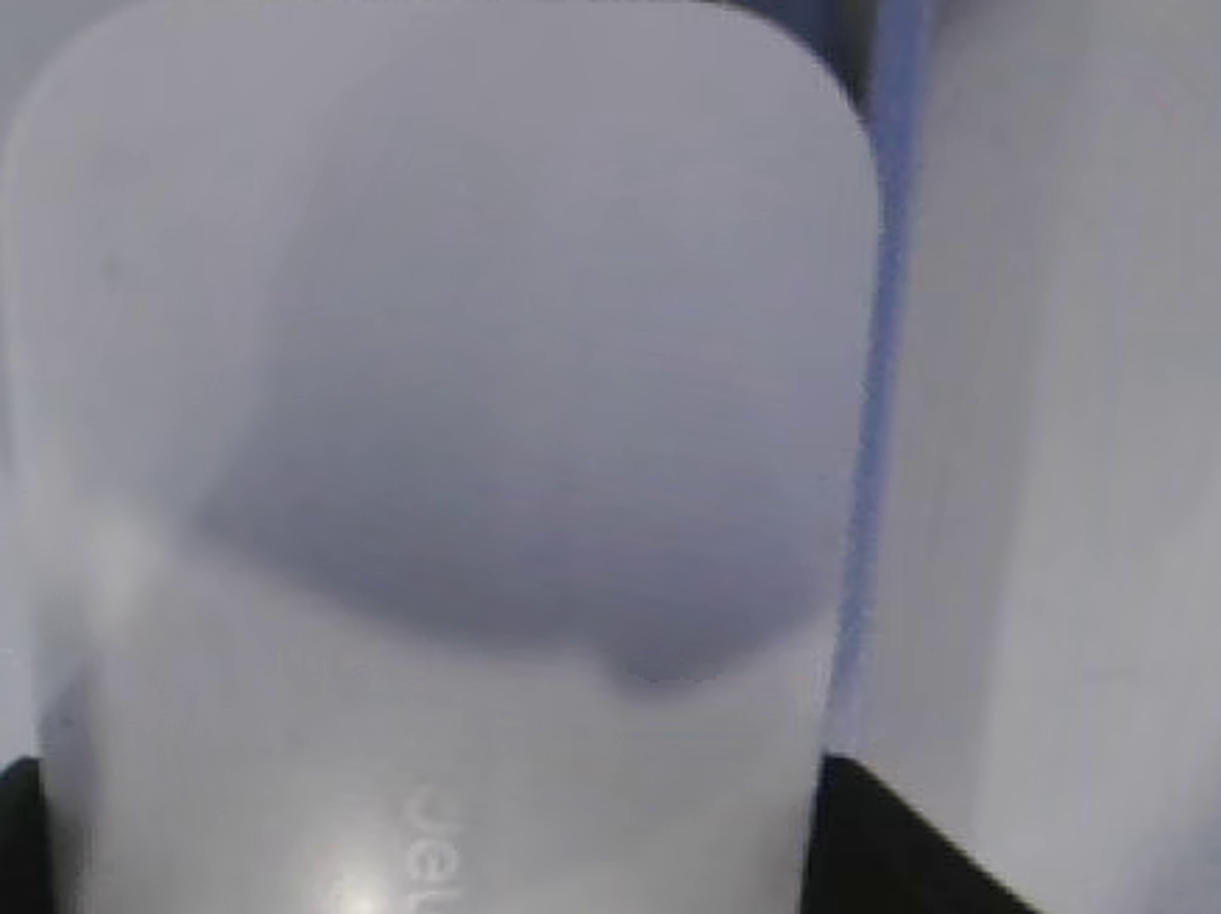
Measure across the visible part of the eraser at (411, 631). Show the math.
Physical span ≈ 6.0 cm
Endpoints: (37, 631), (832, 631)
Span in the image = 832 - 37 = 795 px
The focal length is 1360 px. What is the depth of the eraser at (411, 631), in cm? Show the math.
Distance = focal length × physical span / span in the image = 1360 × 6.0 / 795 = 10.3 cm
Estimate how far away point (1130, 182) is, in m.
0.168
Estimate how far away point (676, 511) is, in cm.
10.1
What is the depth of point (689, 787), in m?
0.108
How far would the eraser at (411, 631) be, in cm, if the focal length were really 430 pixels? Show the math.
Distance = focal length × physical span / span in the image = 430 × 6.0 / 795 = 3.2 cm
